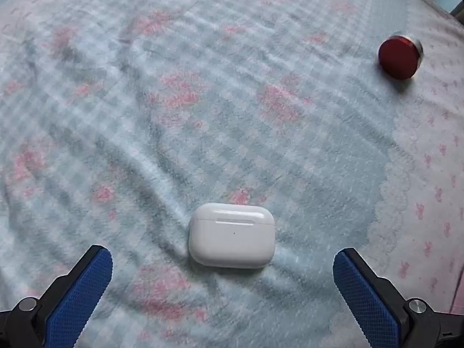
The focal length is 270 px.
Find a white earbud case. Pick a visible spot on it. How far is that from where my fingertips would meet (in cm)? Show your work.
Where the fingertips would meet: at (222, 244), depth ≈ 13.1 cm
White earbud case: at (231, 236), depth ≈ 18.0 cm
Ahead = object depth - fingertip depth = 18.0 - 13.1 = 4.9 cm
Right of the fingertips ≈ 0.6 cm
Down from the fingertips ≈ 0.7 cm
Distance = √(ahead² + right² + down²) = √(4.9² + 0.6² + 0.7²) = 5.0 cm
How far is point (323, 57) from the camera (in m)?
0.261
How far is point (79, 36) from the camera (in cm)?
24.1
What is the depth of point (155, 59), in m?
0.237
